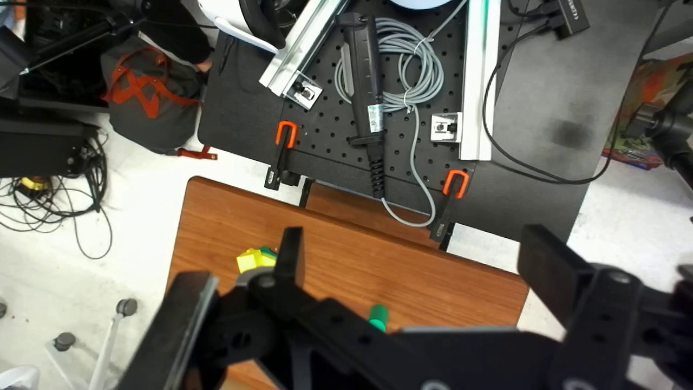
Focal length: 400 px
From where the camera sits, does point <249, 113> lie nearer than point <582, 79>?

No.

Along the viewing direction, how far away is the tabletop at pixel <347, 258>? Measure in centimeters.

65.9

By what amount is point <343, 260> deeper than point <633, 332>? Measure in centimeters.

57.0

